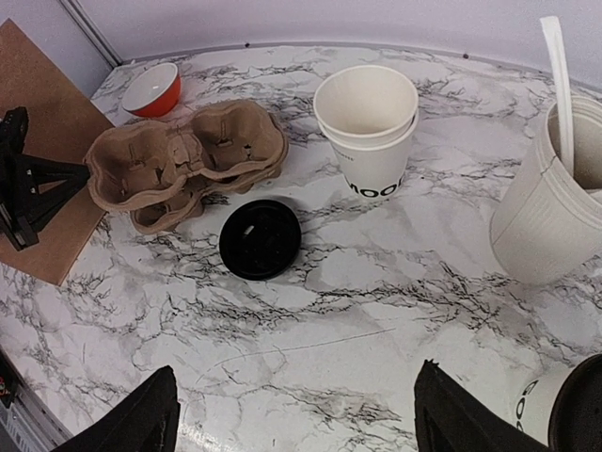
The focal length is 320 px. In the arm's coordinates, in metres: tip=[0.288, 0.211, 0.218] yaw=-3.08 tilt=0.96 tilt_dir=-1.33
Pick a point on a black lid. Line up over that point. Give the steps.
Black lid: at (260, 239)
Where the gripper would land: (351, 380)
Offset right in the picture ≈ -0.091 m
Offset up in the picture ≈ 0.153 m
Picture right, in the arm's axes = (cos(yaw), sin(yaw)) = (cos(-3.08), sin(-3.08)) = (-0.998, -0.062)
Picture up, in the arm's axes = (-sin(yaw), cos(yaw)) = (0.062, -0.998)
Move = offset right × picture right + offset up × picture up = -0.091 × (-0.998, -0.062) + 0.153 × (0.062, -0.998) = (0.100, -0.147) m
Target = tip + move = (0.288, 0.211) + (0.100, -0.147) = (0.388, 0.064) m
Length of the move = √(0.100² + (-0.147)²) = 0.178 m
Lined up to begin with (within 0.02 m)? 0.178 ≥ 0.02, so no
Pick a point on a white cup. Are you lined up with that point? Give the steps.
White cup: at (546, 221)
Where the gripper would land: (351, 380)
Offset right in the picture ≈ 0.165 m
Offset up in the picture ≈ 0.088 m
Picture right, in the arm's axes = (cos(yaw), sin(yaw)) = (cos(-3.08), sin(-3.08)) = (-0.998, -0.062)
Picture up, in the arm's axes = (-sin(yaw), cos(yaw)) = (0.062, -0.998)
Move = offset right × picture right + offset up × picture up = 0.165 × (-0.998, -0.062) + 0.088 × (0.062, -0.998) = (-0.159, -0.098) m
Target = tip + move = (0.288, 0.211) + (-0.159, -0.098) = (0.129, 0.113) m
Length of the move = √((-0.159)² + (-0.098)²) = 0.187 m
Lined up (within 0.02 m)? 0.187 ≥ 0.02, so no
